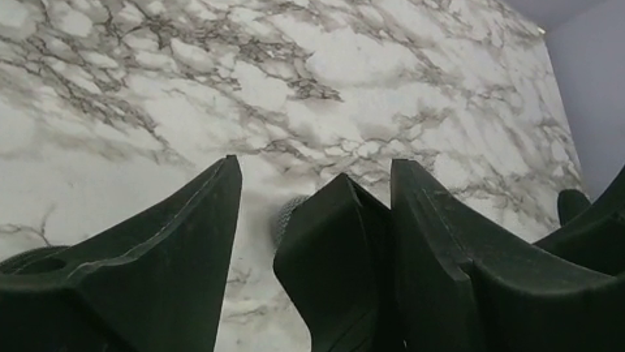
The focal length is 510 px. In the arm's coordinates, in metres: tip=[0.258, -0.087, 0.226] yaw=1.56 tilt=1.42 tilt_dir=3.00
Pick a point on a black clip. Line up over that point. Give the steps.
Black clip: at (343, 273)
Spot straight below the gripper: (79, 280)
Offset right in the picture: about 0.003 m
Offset up in the picture: about -0.028 m
Picture right, in the arm's axes = (cos(yaw), sin(yaw)) = (cos(1.56), sin(1.56)) = (0.011, 1.000)
Picture up, in the arm's axes = (-sin(yaw), cos(yaw)) = (-1.000, 0.011)
Move = offset right * picture right + offset up * picture up = 0.003 * (0.011, 1.000) + (-0.028) * (-1.000, 0.011) = (0.028, 0.003) m
New position = tip + move = (0.258, -0.087) + (0.028, 0.003) = (0.286, -0.084) m
Length of the move = sqrt(0.028^2 + 0.003^2) = 0.028 m
Lined up already (within 0.02 m)? 0.028 >= 0.02, so no
